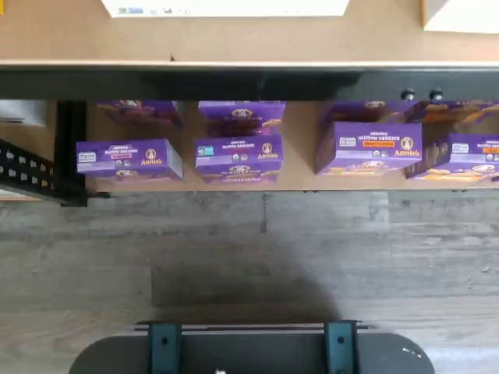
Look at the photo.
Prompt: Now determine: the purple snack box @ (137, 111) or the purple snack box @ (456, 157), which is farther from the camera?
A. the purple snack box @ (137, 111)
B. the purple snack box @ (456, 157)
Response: A

